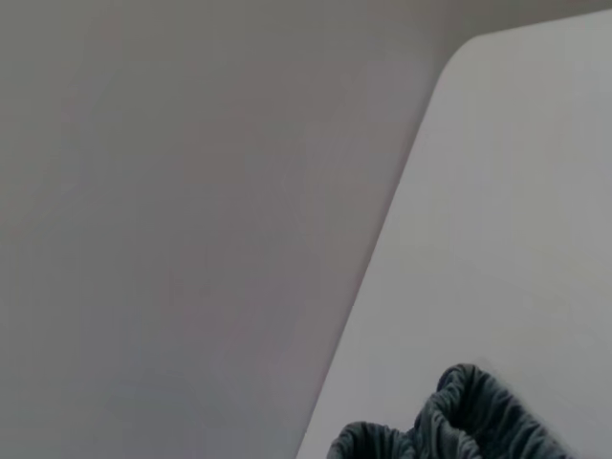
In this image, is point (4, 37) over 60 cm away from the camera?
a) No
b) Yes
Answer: a
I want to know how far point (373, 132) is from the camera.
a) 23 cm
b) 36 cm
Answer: b
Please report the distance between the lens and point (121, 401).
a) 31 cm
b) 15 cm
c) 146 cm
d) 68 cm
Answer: a
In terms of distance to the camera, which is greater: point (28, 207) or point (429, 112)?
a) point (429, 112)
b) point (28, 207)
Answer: a
